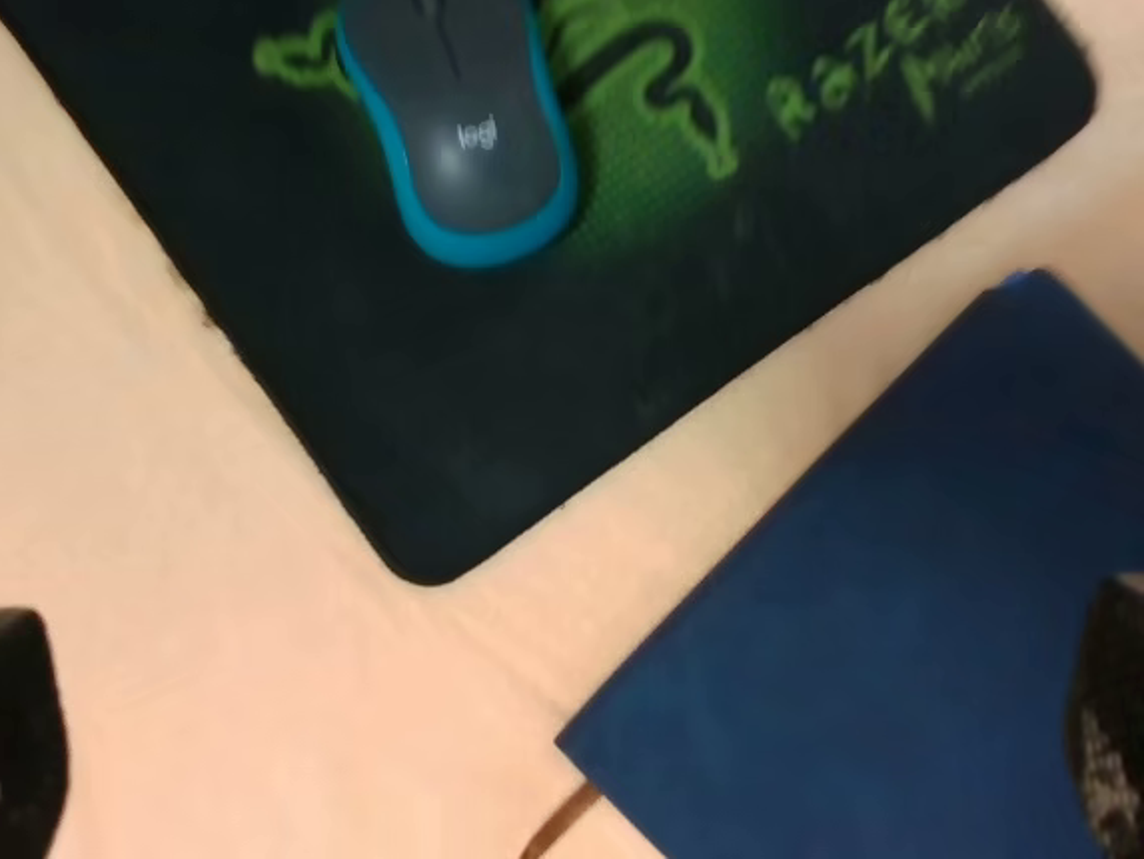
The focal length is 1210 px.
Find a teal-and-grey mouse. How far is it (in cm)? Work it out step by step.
Location: (460, 110)
Endpoints: (376, 132), (550, 80)
Size in pixels = sqrt((550 - 376)**2 + (132 - 80)**2) = 182 px
Actual size ~ 5.2 cm
Distance = focal length * actual size / size in pixels = 1210 * 5.2 / 182 = 34.6 cm
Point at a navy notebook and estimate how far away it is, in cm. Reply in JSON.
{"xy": [905, 642], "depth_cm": 37.2}
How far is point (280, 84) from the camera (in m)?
0.382
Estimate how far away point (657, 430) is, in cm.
38.3
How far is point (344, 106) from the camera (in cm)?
38.1
